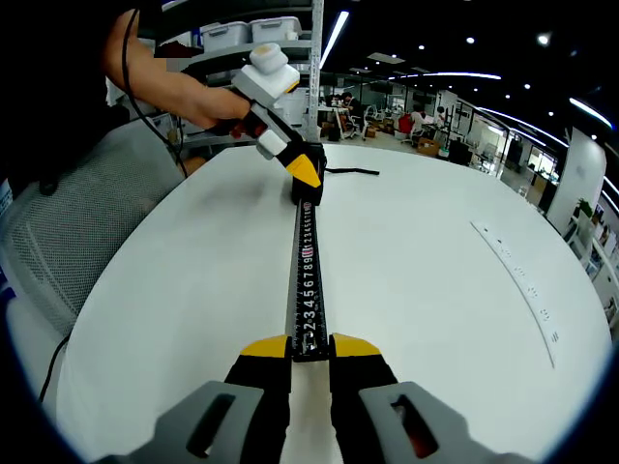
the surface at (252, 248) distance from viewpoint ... 8.5in
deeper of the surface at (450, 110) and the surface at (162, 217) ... The surface at (450, 110)
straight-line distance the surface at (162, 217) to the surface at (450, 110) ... 233.8in
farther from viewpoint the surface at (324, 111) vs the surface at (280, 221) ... The surface at (324, 111)
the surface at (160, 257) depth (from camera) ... 7.6in
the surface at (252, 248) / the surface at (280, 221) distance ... 2.3in
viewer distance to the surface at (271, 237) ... 9.1in
